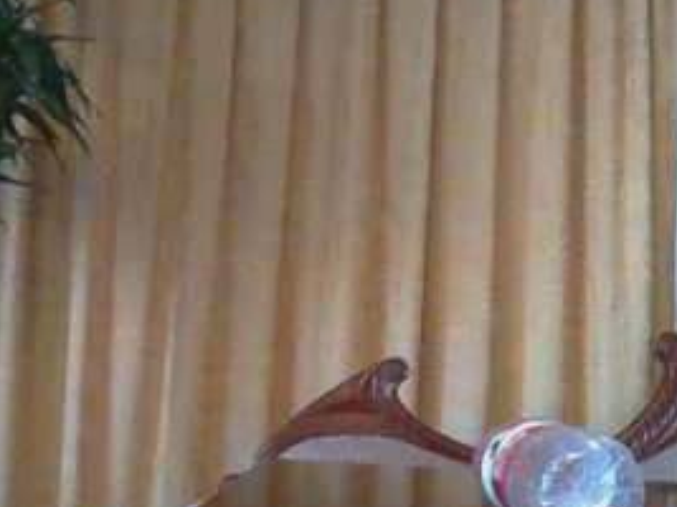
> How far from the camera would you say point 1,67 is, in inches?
roughly 79in
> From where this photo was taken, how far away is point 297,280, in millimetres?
roughly 2591mm
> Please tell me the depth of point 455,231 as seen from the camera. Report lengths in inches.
roughly 102in
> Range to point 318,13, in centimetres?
roughly 266cm
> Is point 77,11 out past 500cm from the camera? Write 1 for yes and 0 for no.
0
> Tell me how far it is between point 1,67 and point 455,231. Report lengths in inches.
roughly 46in
